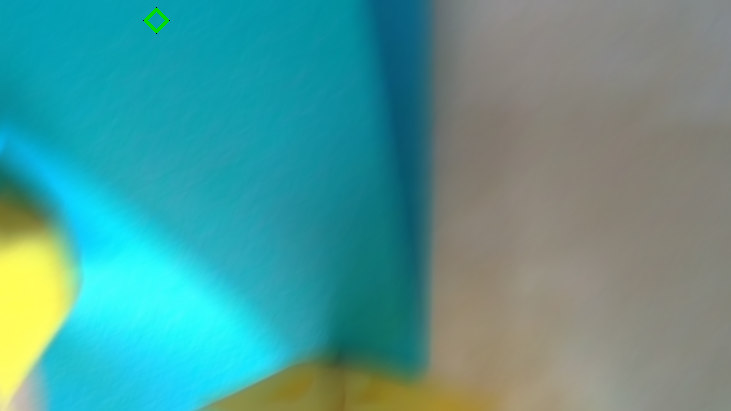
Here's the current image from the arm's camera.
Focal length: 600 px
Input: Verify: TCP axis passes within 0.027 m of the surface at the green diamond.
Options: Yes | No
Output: No
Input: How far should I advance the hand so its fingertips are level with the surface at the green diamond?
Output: 0.009 m.
